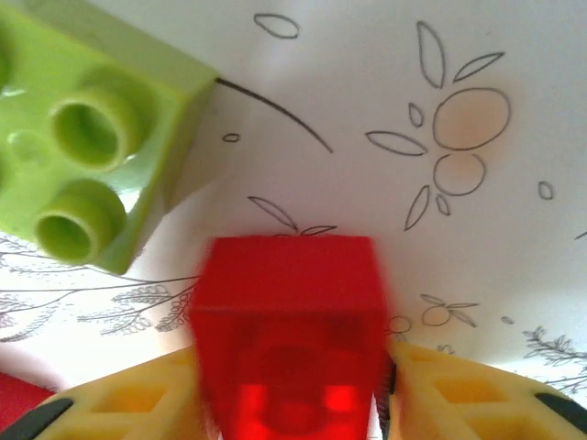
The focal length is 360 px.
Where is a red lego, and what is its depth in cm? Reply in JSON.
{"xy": [292, 312], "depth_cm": 5.3}
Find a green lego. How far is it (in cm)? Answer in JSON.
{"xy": [87, 174], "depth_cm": 4.7}
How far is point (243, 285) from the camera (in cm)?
5.8
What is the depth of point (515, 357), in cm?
9.1
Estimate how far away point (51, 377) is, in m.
0.101
